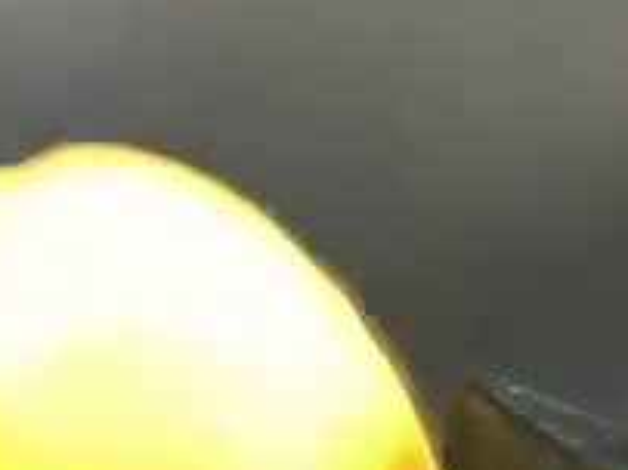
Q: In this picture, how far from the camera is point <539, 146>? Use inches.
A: Approximately 8.9 inches.
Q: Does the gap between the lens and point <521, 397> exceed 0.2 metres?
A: no
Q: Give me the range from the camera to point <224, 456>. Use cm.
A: Estimated at 10.3 centimetres.
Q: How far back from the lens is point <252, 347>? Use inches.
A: That's 4.3 inches.
